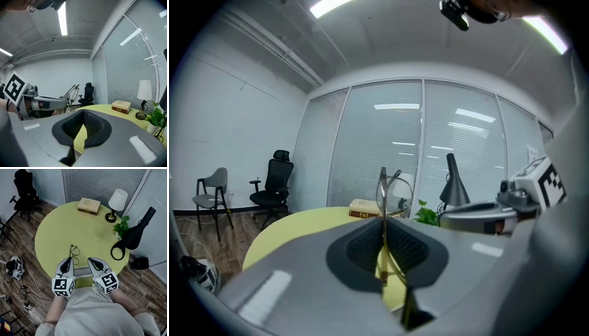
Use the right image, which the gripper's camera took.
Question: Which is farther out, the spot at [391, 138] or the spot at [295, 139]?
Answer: the spot at [295, 139]

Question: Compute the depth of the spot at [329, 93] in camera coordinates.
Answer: 1.46 m

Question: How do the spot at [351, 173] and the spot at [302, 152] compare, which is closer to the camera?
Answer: the spot at [351, 173]

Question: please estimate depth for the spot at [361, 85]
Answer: 1.27 m

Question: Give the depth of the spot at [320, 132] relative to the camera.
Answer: 1.38 m

